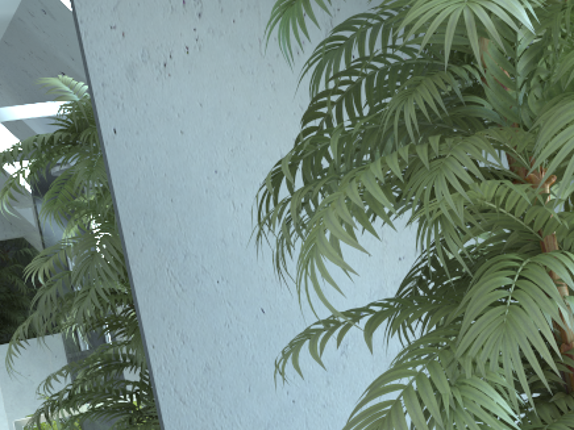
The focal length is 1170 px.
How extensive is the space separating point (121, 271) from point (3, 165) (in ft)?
1.12

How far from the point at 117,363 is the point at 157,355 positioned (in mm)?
89

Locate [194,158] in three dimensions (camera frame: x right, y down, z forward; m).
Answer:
(-0.21, -0.13, 2.72)

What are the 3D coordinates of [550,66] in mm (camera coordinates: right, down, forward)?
(377, -211, 1678)

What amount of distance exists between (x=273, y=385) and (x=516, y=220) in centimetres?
117

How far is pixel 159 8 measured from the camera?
8.99 feet

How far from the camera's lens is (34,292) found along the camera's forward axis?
2546 mm

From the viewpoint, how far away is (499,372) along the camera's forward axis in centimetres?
150

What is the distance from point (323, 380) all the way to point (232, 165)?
551 mm

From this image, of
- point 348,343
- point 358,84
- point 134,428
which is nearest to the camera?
point 358,84

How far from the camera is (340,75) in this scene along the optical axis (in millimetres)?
1908

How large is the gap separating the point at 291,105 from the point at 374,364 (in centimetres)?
65

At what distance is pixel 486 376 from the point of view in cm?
148

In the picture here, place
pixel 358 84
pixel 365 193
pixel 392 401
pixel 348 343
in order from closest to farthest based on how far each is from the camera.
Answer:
pixel 392 401
pixel 365 193
pixel 358 84
pixel 348 343

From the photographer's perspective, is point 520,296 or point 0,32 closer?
point 520,296

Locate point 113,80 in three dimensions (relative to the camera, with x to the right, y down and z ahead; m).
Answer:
(-0.39, -0.30, 2.67)

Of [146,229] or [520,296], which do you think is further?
[146,229]

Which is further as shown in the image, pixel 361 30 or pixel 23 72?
pixel 23 72

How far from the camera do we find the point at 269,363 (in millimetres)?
2707

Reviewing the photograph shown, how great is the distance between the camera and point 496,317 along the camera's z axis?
1520mm

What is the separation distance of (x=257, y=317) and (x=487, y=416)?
1331 millimetres

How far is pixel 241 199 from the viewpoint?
2.74 m

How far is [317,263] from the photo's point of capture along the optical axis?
4.76ft
